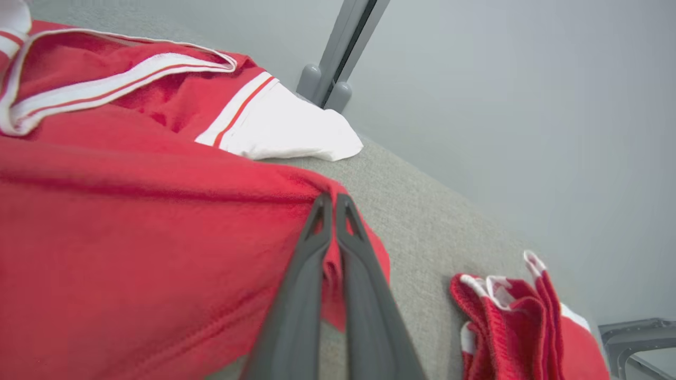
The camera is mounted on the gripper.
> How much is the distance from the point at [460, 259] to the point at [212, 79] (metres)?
about 0.260 metres
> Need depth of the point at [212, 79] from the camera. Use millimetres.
about 212 millimetres
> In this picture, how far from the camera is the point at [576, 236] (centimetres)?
about 55.8 centimetres
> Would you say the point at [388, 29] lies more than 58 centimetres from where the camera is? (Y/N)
N
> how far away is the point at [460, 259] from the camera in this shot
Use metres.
about 0.222 metres
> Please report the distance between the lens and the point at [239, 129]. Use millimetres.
about 191 millimetres
